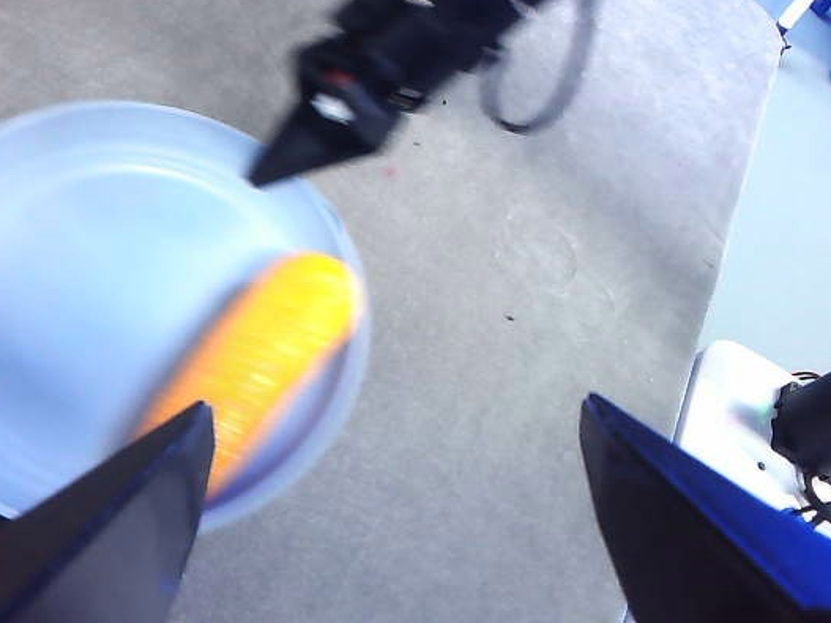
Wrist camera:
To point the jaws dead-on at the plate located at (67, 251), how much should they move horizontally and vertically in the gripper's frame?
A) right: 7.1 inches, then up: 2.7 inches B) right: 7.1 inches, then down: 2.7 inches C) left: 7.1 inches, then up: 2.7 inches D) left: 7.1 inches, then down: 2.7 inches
D

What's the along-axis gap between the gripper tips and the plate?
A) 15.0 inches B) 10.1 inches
B

